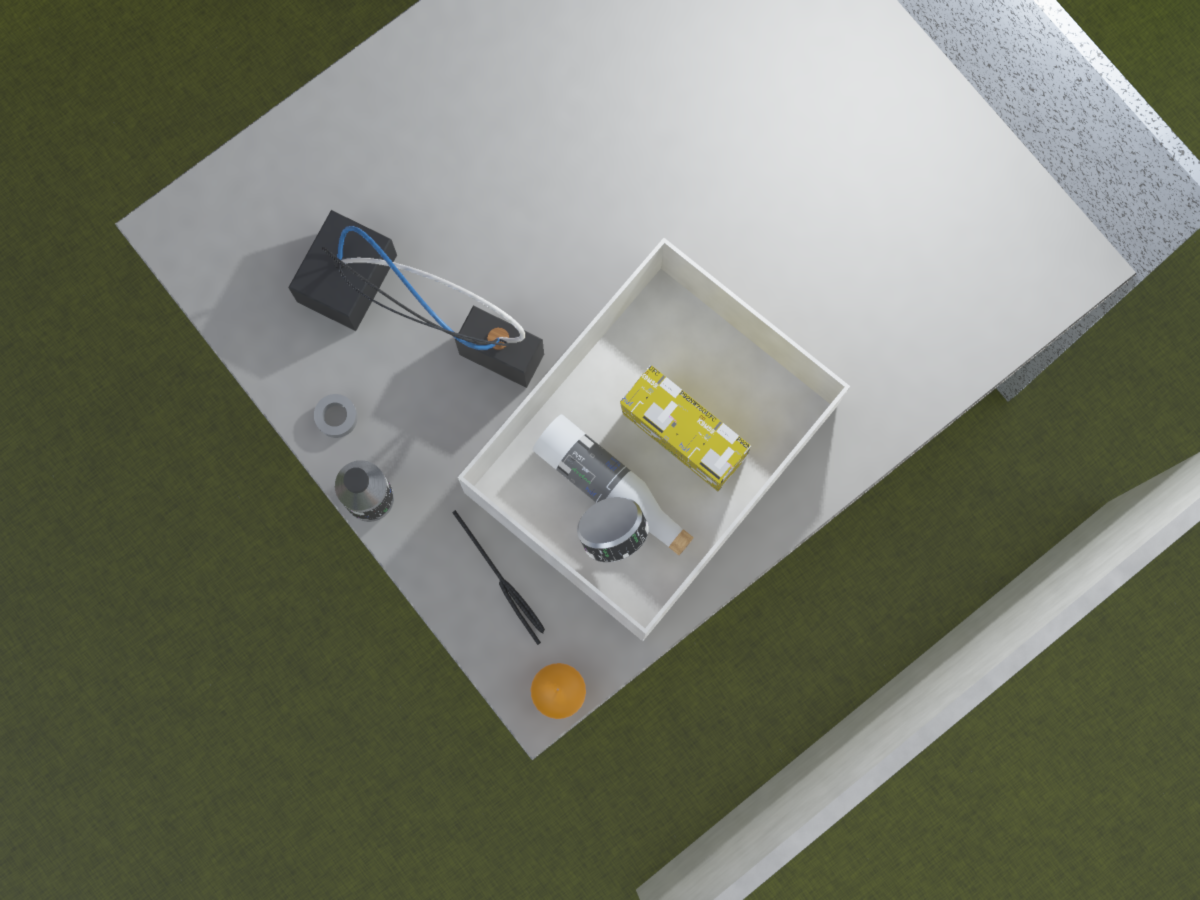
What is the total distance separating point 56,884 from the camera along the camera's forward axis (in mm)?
3010

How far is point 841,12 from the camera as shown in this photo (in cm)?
246.3

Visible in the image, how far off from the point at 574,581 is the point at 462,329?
1.147ft

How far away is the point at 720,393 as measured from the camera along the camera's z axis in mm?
2363

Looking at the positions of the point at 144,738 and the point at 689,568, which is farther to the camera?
the point at 144,738

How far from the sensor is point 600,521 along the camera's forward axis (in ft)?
7.339

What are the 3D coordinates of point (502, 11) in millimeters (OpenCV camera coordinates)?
(-133, -598, 2461)

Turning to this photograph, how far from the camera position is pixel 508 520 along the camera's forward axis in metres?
2.221

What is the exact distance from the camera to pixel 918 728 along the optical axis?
204.7 cm

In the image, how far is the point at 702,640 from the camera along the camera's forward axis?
3089 mm

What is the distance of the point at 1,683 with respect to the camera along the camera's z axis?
307.0 centimetres

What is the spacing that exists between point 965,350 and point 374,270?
2.558 ft

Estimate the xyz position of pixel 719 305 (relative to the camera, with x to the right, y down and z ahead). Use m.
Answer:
(0.155, -0.187, 2.342)

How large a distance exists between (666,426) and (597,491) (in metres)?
0.125

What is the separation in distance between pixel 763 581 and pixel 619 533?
94.2cm

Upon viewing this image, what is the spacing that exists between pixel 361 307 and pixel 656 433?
42.3cm

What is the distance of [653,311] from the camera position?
2383 millimetres

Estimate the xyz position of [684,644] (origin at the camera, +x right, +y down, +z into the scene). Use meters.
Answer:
(0.145, 0.333, 3.088)

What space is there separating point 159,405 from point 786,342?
1.346 m

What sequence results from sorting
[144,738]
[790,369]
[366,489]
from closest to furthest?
[366,489]
[790,369]
[144,738]

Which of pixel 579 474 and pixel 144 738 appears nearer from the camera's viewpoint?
pixel 579 474

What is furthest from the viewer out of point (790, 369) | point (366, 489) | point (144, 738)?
point (144, 738)

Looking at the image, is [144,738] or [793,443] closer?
[793,443]
